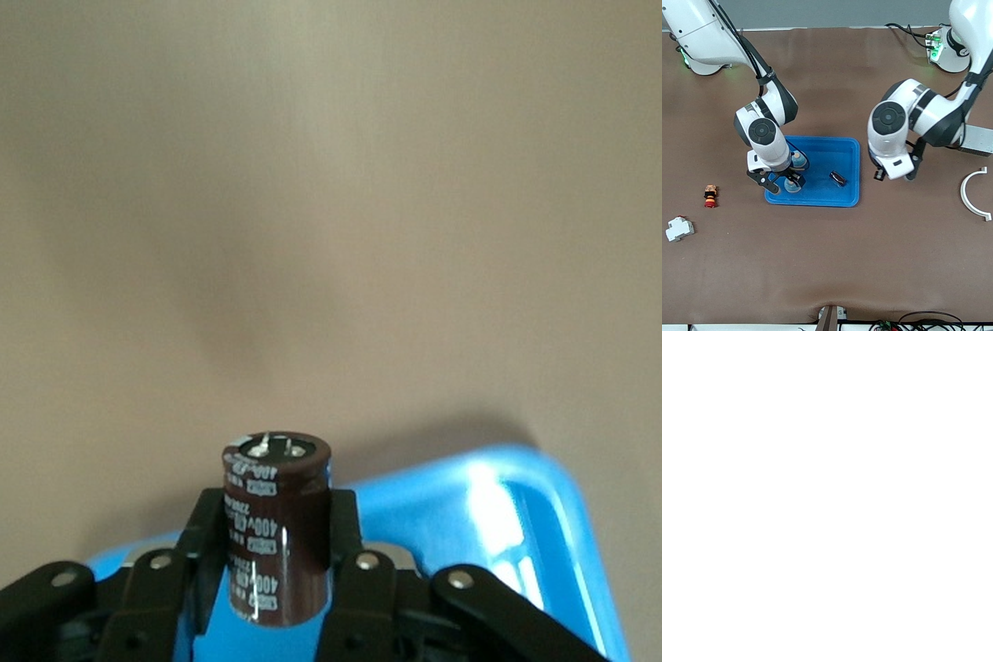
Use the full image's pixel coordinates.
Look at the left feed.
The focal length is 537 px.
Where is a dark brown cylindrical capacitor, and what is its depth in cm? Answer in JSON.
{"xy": [275, 524], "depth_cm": 13.5}
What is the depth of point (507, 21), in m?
0.26
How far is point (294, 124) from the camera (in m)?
0.28
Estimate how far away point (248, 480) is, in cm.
13.5
